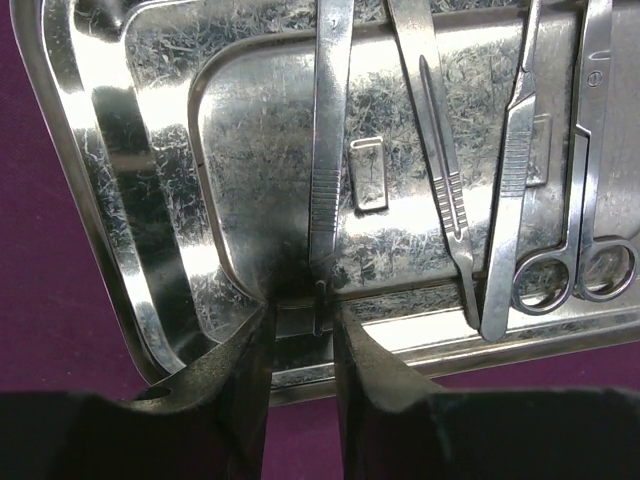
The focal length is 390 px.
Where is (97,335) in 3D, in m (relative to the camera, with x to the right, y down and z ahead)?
(-0.086, 0.035, 0.144)

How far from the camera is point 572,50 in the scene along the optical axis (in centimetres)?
12.7

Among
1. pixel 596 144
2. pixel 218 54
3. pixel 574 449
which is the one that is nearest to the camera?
pixel 574 449

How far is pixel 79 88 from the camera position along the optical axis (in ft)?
0.38

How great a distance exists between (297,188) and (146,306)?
7.0cm

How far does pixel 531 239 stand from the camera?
0.15 m

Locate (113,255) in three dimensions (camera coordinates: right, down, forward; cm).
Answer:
(-7.3, 0.4, 13.3)

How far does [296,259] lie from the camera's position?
14.2 cm

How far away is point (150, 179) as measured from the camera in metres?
0.13

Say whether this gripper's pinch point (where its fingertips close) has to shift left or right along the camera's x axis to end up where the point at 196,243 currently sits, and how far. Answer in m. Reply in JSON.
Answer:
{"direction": "left", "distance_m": 0.037}

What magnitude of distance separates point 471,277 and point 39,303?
0.524ft

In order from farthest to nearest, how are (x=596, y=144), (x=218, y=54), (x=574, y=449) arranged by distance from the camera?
(x=596, y=144) → (x=218, y=54) → (x=574, y=449)

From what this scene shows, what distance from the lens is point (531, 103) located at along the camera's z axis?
5.16 inches

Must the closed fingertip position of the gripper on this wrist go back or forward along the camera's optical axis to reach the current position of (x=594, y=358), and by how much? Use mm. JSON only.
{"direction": "forward", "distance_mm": 25}

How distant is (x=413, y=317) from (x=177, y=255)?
0.09m

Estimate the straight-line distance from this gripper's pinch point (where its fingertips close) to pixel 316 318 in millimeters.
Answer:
7

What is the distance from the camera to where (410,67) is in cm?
12.3

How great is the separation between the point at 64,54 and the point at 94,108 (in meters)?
0.02

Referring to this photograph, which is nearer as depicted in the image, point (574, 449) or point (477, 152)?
point (574, 449)

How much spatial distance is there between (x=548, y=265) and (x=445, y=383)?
0.07 m

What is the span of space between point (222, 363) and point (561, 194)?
132 millimetres

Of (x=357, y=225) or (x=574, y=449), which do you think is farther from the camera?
(x=357, y=225)

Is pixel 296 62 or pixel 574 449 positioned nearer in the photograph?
pixel 574 449

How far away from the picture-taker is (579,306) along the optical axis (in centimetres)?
16.0

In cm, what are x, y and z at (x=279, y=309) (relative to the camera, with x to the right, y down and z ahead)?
(-1.8, 2.5, 14.9)

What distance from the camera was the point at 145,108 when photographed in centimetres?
12.0

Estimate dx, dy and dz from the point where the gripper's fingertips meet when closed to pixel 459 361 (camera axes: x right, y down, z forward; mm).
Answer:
(64, 25, 14)
